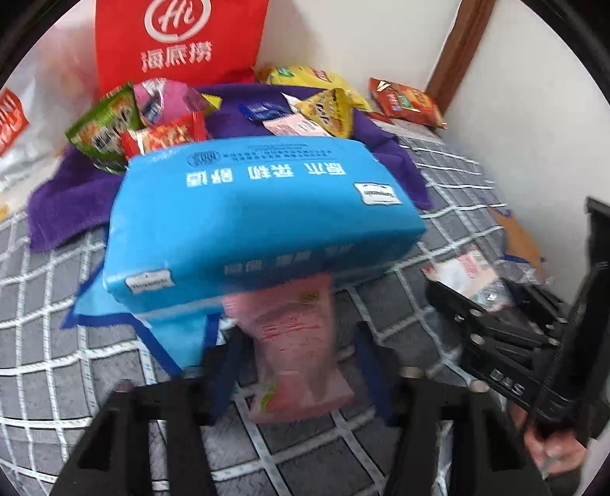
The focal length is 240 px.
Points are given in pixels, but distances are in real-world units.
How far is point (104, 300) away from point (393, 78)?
25.0 inches
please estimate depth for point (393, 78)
17.1 inches
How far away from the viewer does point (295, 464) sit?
3.1 inches
